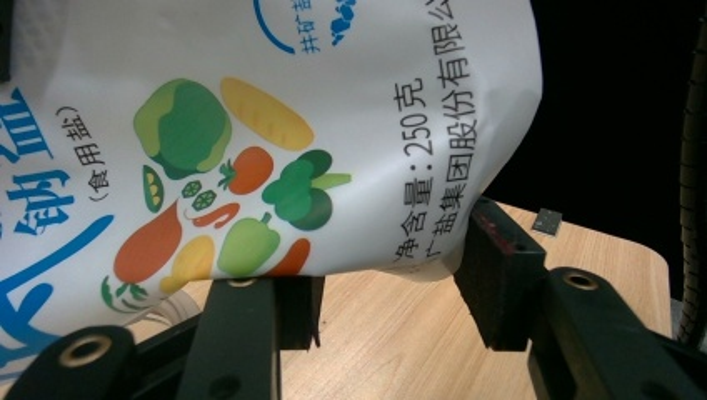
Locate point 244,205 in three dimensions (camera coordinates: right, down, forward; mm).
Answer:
(-21, 1, 70)

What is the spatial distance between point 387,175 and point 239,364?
1.58 inches

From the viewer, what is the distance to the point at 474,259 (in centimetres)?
8.3

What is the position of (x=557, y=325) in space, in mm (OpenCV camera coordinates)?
(37, 23, 65)

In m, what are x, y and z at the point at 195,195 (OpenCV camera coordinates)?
(-0.031, -0.001, 0.071)

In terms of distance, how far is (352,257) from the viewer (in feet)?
0.24

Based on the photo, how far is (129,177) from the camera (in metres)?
0.07

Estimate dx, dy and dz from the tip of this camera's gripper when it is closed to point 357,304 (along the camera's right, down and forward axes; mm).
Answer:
(-7, 65, 138)

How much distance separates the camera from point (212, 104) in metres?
0.07

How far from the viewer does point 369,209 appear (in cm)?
6.9

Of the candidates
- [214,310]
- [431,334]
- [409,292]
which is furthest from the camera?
[409,292]

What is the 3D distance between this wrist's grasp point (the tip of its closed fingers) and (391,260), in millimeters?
38

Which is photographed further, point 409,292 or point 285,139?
point 409,292

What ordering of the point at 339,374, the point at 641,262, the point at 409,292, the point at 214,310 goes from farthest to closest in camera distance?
the point at 641,262
the point at 409,292
the point at 339,374
the point at 214,310

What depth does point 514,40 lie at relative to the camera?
7.0cm

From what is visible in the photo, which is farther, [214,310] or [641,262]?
[641,262]

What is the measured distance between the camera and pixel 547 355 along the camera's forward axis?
0.07 m

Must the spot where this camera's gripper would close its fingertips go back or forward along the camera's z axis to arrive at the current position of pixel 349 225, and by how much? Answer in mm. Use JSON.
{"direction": "back", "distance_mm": 44}

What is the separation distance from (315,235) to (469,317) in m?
0.20

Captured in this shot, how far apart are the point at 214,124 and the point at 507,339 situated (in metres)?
0.07

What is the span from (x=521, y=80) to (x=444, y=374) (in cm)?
18.1

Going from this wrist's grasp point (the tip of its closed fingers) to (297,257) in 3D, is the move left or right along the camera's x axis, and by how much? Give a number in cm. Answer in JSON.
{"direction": "left", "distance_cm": 2.1}

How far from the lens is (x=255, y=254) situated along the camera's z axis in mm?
70

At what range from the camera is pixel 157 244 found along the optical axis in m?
0.07

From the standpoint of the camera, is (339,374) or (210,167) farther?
(339,374)

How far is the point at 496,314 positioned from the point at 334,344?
16.5 centimetres

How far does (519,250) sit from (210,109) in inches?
2.63
